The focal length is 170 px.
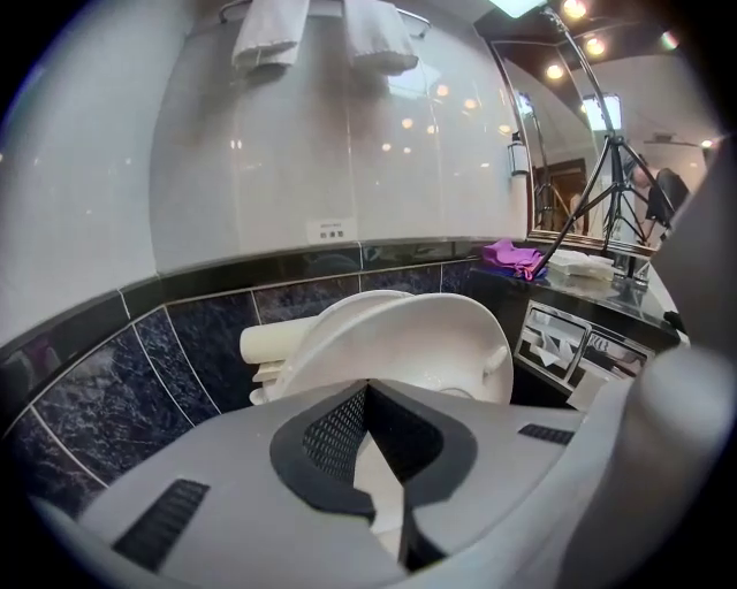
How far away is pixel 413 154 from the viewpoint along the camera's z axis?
1.107 feet

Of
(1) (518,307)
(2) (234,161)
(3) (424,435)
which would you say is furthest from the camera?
(1) (518,307)

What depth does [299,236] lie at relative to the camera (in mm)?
323

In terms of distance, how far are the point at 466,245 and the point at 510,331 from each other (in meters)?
0.27

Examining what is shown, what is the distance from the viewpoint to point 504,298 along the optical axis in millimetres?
391

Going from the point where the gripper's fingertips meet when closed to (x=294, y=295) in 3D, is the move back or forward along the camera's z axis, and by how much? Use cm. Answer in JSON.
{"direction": "forward", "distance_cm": 24.0}

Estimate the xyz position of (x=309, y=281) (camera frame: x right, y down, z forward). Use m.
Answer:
(-0.114, -0.022, 0.352)

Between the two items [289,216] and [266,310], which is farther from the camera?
[266,310]

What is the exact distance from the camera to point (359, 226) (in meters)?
0.35

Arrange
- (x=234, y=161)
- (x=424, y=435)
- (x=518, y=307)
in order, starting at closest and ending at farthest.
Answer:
(x=424, y=435) < (x=234, y=161) < (x=518, y=307)

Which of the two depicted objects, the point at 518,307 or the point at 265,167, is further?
the point at 518,307

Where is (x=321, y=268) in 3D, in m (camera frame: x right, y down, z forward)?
(-0.087, -0.048, 0.352)

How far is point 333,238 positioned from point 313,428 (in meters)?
0.33

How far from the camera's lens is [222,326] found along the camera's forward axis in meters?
0.32

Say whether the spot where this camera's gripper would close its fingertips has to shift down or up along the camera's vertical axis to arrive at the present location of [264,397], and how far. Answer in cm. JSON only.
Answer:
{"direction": "down", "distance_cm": 13.5}

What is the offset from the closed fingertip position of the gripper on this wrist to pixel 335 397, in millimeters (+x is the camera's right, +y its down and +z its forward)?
(-23, 3, -26)

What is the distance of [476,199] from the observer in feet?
1.38

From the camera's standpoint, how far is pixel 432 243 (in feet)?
1.35

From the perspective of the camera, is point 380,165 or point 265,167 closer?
point 265,167

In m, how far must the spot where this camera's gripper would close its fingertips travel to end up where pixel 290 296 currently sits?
0.29

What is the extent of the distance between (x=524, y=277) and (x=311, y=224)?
0.51 metres

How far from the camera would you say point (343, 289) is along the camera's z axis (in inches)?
14.93

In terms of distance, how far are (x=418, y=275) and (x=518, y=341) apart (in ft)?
1.06

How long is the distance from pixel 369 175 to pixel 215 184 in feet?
1.02

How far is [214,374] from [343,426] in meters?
0.47

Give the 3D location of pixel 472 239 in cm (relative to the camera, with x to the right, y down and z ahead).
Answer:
(31.8, -15.2, 45.1)

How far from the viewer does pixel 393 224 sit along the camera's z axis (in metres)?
0.37
